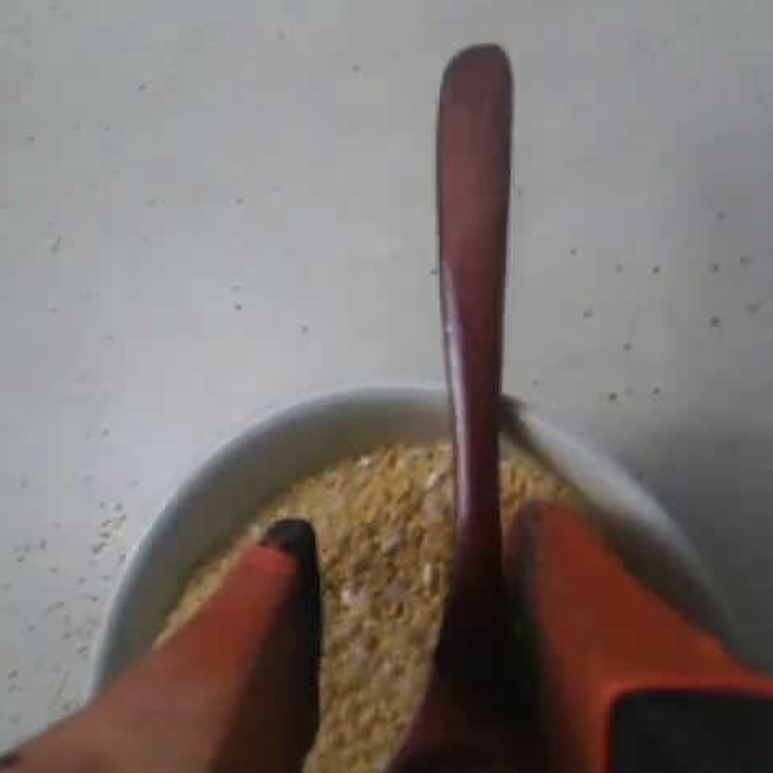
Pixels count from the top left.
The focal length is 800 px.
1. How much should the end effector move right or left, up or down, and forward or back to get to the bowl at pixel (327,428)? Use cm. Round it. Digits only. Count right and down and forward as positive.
(-2, -1, +4)
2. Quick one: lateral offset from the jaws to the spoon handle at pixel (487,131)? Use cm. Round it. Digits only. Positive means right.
+1
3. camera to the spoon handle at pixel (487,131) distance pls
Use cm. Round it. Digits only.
12
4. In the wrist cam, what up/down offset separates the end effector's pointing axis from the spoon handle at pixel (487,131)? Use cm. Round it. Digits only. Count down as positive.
-6
